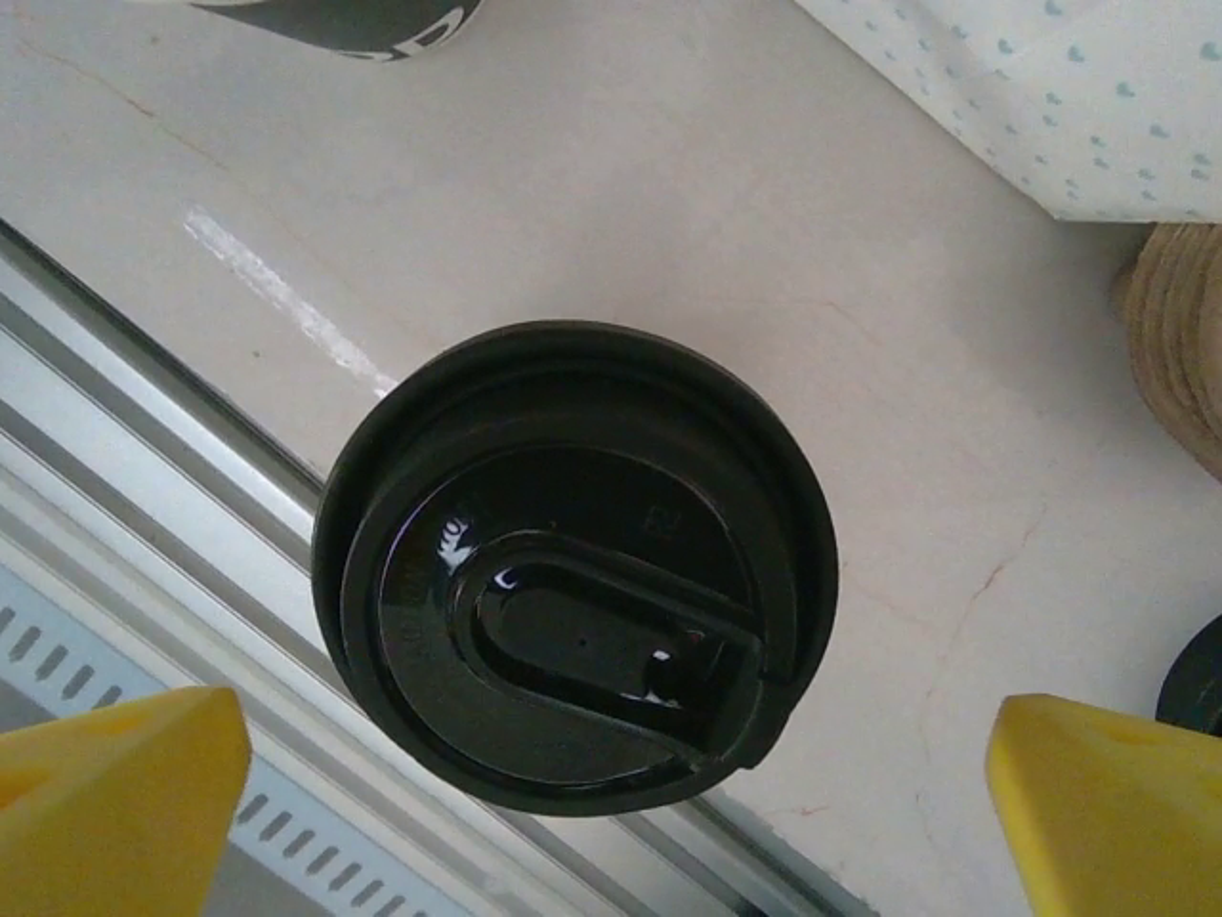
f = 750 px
The physical width of the black lid comes out to 8.1 cm.
Along the camera's viewing axis, the black lid is 11.0 cm out.
